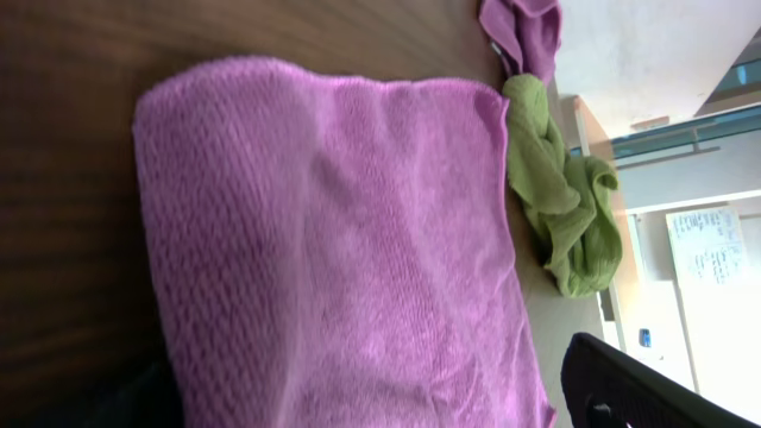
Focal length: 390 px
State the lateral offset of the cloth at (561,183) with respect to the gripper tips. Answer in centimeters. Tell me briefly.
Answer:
My estimate is 16.3 cm to the right.
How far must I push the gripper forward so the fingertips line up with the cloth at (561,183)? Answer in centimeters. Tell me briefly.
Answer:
25.8 cm forward.
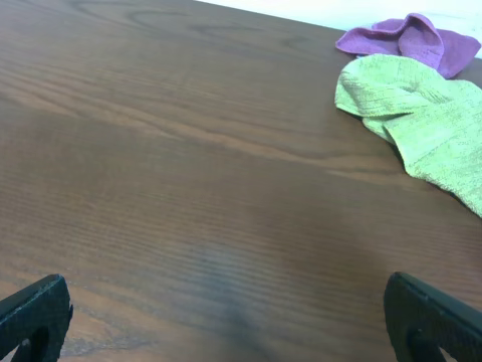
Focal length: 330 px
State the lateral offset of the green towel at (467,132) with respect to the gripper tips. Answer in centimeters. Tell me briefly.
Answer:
My estimate is 23.7 cm to the right.
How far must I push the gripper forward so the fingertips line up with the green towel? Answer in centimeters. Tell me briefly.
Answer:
23.5 cm forward.
